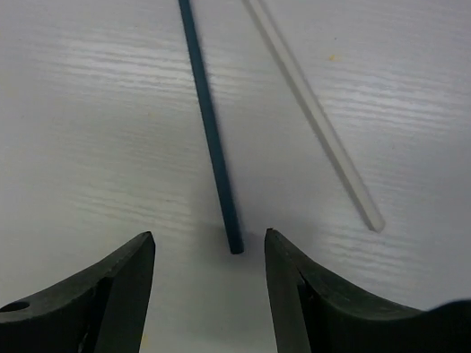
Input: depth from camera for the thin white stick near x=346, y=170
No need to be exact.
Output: About 166mm.
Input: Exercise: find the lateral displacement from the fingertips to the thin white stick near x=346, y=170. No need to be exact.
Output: Right: 64mm.
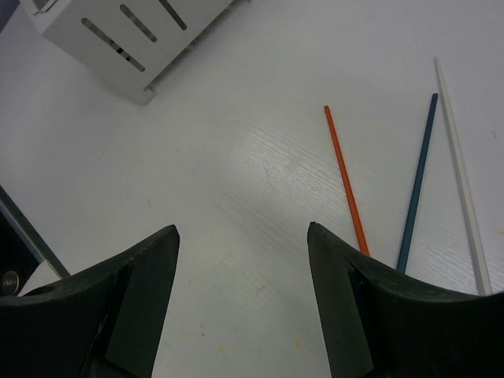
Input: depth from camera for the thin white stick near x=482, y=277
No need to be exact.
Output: About 219mm.
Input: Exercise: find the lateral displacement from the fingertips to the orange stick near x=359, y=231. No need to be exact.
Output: Right: 92mm.
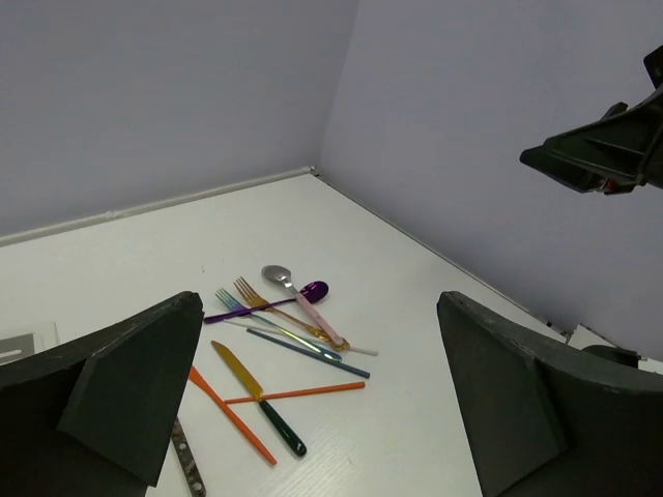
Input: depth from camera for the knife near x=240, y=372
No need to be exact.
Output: About 519mm.
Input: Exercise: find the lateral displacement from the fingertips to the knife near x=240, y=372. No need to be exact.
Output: Left: 114mm.
